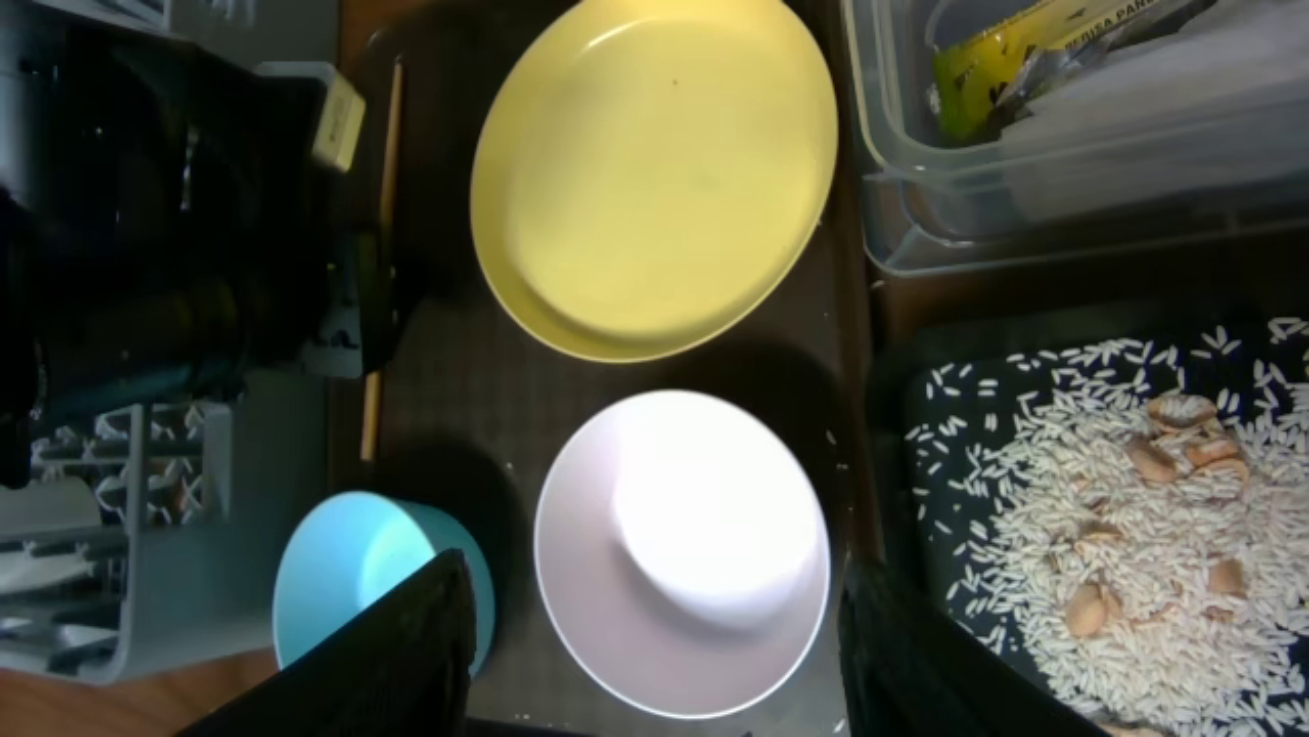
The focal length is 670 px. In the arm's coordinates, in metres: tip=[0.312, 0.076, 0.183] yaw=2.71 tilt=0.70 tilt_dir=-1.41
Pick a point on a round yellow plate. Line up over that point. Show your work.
Round yellow plate: pixel (657, 146)
Spot straight below the gripper: (856, 512)
Error right in the picture ≈ -0.085 m
Error up in the picture ≈ 0.170 m
Picture right, in the arm's axes = (cos(yaw), sin(yaw)) = (cos(2.71), sin(2.71)) = (-0.908, 0.418)
Picture up, in the arm's axes = (-sin(yaw), cos(yaw)) = (-0.418, -0.908)
Move = error right · picture right + error up · picture up = -0.085 · (-0.908, 0.418) + 0.170 · (-0.418, -0.908) = (0.006, -0.190) m
Target = tip + move = (0.312, 0.076) + (0.006, -0.190) = (0.318, -0.114) m
Length of the move = √(0.006² + (-0.190)²) = 0.190 m
Already lined up (within 0.02 m)? 0.190 ≥ 0.02, so no
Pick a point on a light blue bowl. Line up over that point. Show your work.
Light blue bowl: pixel (365, 539)
Spot straight below the gripper: (856, 512)
Error right in the picture ≈ -0.252 m
Error up in the picture ≈ -0.022 m
Picture right, in the arm's axes = (cos(yaw), sin(yaw)) = (cos(2.71), sin(2.71)) = (-0.908, 0.418)
Picture up, in the arm's axes = (-sin(yaw), cos(yaw)) = (-0.418, -0.908)
Move = error right · picture right + error up · picture up = -0.252 · (-0.908, 0.418) + (-0.022) · (-0.418, -0.908) = (0.238, -0.085) m
Target = tip + move = (0.312, 0.076) + (0.238, -0.085) = (0.550, -0.009) m
Length of the move = √(0.238² + (-0.085)²) = 0.253 m
Already lined up (within 0.02 m)? 0.253 ≥ 0.02, so no
